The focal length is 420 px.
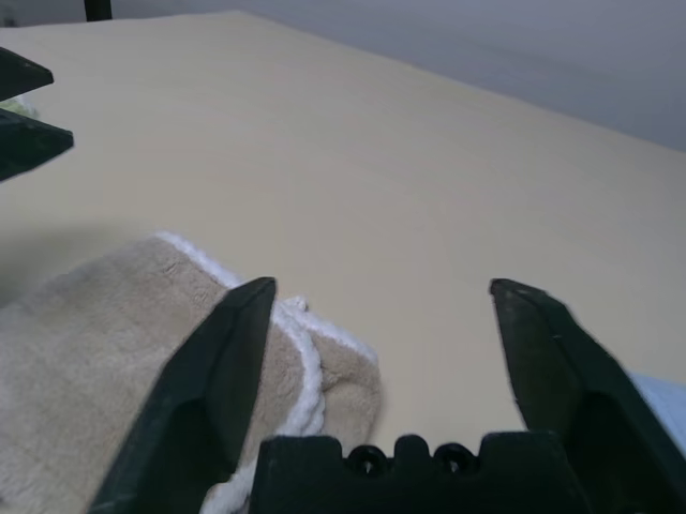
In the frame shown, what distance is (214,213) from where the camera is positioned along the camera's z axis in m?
0.290

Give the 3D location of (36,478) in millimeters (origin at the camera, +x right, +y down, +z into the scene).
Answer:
(-103, 74, 145)

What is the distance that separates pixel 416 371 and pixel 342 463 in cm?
16.1

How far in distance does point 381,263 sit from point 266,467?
0.737 ft

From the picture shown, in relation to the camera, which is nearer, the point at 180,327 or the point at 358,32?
the point at 180,327

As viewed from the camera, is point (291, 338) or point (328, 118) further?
point (328, 118)

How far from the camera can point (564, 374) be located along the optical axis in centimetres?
8.2

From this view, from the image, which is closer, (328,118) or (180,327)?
(180,327)

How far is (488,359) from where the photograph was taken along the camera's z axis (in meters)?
0.233

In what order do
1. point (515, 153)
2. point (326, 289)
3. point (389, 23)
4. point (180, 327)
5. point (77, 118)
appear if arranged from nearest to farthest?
point (180, 327) → point (326, 289) → point (77, 118) → point (515, 153) → point (389, 23)

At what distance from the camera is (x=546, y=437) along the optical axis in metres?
0.067

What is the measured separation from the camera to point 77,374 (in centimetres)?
16.6

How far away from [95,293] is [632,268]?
0.387m

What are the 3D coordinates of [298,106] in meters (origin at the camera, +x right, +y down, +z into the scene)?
(-0.042, -0.180, 0.484)

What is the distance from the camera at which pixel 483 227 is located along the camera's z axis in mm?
348

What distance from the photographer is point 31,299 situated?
175mm

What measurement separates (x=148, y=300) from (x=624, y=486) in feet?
0.580

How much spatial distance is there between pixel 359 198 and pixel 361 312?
0.429 ft

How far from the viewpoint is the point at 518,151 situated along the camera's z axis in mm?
512

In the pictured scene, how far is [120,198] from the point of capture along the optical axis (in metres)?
0.284

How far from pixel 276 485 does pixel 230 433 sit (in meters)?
0.028

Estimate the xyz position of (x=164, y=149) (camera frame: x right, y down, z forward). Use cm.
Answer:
(-14.1, -9.4, 34.8)

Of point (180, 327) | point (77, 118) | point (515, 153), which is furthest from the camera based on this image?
point (515, 153)
